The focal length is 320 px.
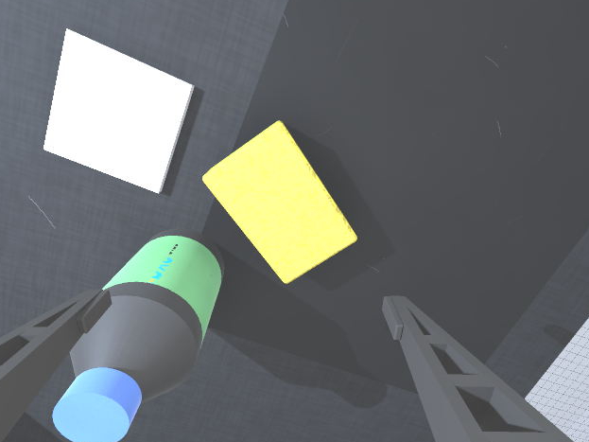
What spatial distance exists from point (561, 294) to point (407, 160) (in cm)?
19.6

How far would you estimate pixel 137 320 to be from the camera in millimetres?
156

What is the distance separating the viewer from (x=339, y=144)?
0.235 metres

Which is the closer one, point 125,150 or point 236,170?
point 236,170

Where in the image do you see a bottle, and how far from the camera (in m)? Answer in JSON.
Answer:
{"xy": [142, 336], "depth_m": 0.153}

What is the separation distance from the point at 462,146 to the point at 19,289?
0.364 m

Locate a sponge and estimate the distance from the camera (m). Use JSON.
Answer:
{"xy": [280, 203], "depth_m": 0.209}

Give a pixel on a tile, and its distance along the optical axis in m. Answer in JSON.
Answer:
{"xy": [115, 113], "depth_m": 0.215}

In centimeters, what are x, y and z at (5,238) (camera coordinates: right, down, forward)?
(-22.0, 1.4, 24.7)

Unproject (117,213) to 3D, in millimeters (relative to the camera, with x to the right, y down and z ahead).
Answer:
(-133, -6, 244)

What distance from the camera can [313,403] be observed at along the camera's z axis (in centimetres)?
31.7

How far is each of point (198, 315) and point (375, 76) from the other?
19.1cm

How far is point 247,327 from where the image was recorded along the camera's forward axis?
0.929 feet

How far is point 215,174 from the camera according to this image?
0.201m

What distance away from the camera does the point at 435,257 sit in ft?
0.884

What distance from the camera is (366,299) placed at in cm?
28.0

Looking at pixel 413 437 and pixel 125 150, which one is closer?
pixel 125 150

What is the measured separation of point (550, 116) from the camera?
23.5 cm

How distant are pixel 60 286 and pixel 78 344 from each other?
13.9 cm

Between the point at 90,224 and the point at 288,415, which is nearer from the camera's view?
the point at 90,224
